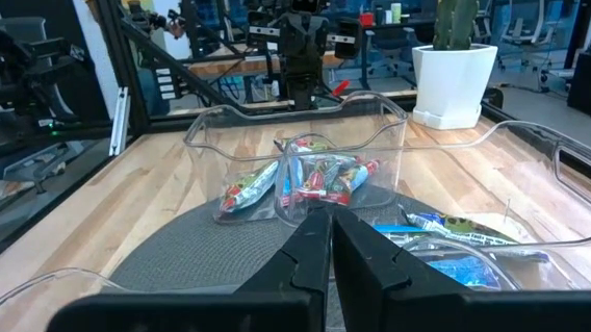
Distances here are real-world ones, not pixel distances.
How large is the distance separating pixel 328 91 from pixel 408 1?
446.6 cm

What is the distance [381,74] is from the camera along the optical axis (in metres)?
4.931

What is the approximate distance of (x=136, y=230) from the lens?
417mm

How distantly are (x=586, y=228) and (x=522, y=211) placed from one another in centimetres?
5.7

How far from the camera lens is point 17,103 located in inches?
28.53

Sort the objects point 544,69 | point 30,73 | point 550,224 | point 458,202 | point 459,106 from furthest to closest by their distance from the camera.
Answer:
point 544,69 → point 30,73 → point 459,106 → point 458,202 → point 550,224

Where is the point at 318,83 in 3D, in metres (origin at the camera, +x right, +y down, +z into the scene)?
(0.051, -0.177, 0.728)

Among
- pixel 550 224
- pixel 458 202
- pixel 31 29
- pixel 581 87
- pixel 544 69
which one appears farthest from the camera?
pixel 544 69

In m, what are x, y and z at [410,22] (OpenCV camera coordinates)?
(1.359, -1.694, 3.941)

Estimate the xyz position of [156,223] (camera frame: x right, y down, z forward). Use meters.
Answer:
(-0.174, 0.072, 0.428)

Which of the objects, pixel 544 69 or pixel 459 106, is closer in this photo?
pixel 459 106

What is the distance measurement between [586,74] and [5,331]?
3913 mm

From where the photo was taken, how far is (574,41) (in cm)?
359.5

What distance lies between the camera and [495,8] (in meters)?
4.637

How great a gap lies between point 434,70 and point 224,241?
0.463 metres

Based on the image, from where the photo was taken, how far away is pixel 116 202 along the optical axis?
486mm

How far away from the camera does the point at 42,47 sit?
707 mm

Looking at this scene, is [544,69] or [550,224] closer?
[550,224]

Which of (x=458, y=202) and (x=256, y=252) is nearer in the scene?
(x=256, y=252)

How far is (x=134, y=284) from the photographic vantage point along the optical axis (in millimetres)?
329

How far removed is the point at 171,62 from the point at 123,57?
0.316 ft

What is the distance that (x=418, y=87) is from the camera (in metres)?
0.645

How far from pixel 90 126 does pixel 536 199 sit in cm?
87.5
